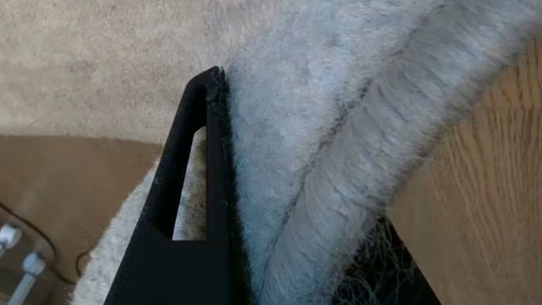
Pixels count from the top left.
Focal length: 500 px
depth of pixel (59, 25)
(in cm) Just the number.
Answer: 40
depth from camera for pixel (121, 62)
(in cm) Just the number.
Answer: 41
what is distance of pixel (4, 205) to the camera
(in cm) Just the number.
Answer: 87
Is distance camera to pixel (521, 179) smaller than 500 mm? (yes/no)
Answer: yes
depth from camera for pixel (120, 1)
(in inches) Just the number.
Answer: 14
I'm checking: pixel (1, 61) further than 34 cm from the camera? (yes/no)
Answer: yes
